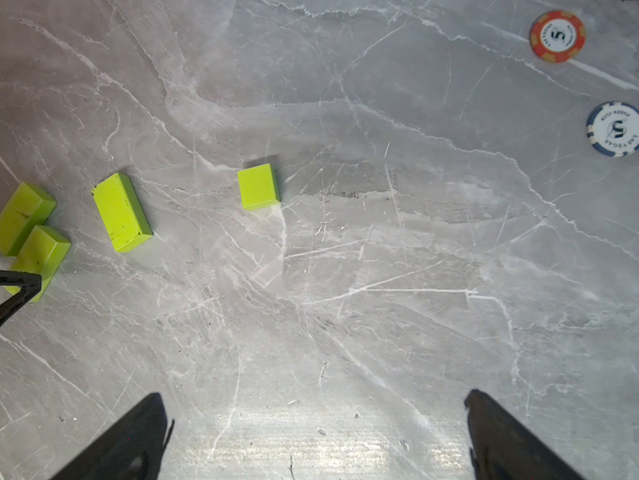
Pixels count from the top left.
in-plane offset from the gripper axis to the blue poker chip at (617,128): Right: 23.2 cm; up: 5.3 cm.
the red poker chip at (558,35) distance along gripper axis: 23.1 cm.
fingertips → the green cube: 19.0 cm.
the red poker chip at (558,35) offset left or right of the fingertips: Right: 19.6 cm.
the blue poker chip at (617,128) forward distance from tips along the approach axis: 18.6 cm.
